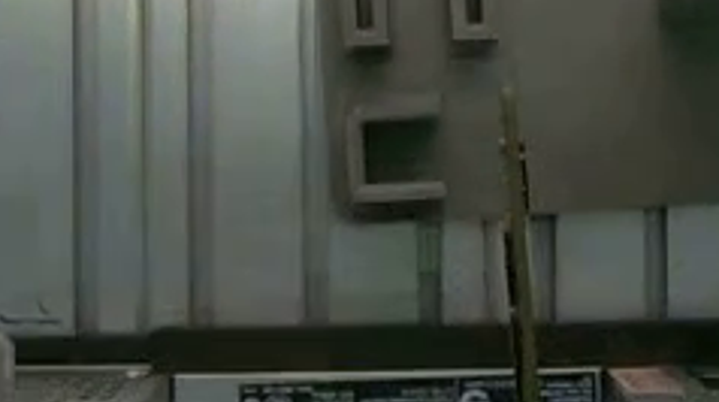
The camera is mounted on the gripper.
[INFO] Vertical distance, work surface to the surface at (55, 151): 0.0 centimeters
